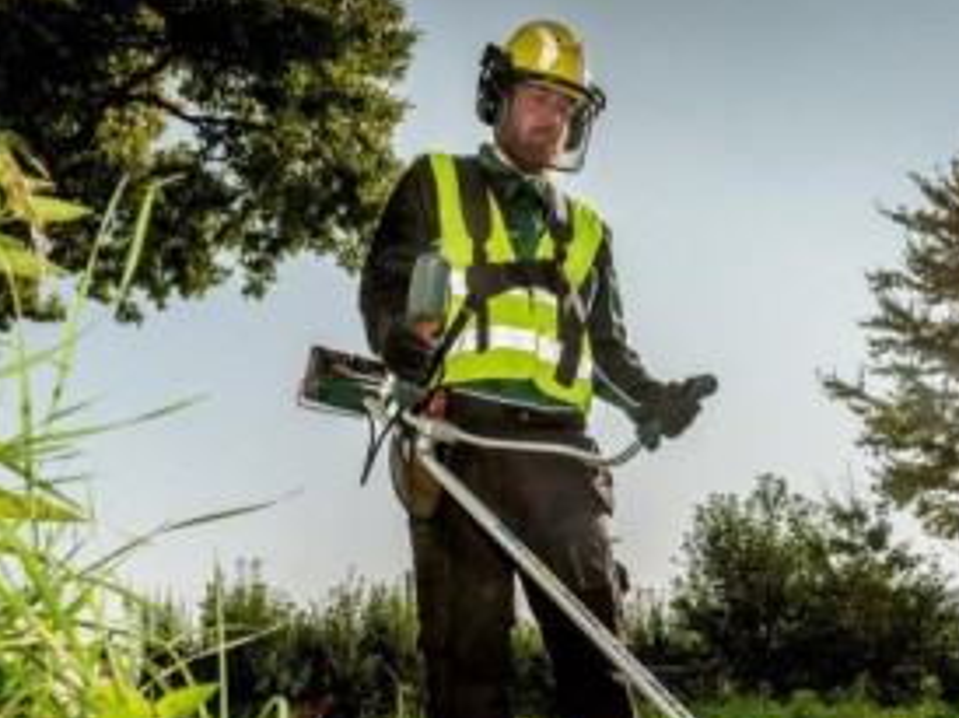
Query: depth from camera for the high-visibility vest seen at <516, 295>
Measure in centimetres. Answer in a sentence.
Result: Relative to the camera, the high-visibility vest seen at <516, 295> sits at a depth of 406.8 cm.
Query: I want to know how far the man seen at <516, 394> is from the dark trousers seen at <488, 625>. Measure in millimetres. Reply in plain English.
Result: Straight-line distance, the man seen at <516, 394> to the dark trousers seen at <488, 625>: 544 mm.
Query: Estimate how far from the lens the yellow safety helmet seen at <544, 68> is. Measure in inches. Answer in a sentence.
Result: Seen from the camera, the yellow safety helmet seen at <544, 68> lies at a depth of 163.8 in.
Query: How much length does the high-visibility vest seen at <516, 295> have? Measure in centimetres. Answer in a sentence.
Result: Lengthwise, the high-visibility vest seen at <516, 295> comes in at around 62.9 cm.
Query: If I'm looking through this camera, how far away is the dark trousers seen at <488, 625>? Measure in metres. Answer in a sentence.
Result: The dark trousers seen at <488, 625> appears at a camera distance of 3.955 m.
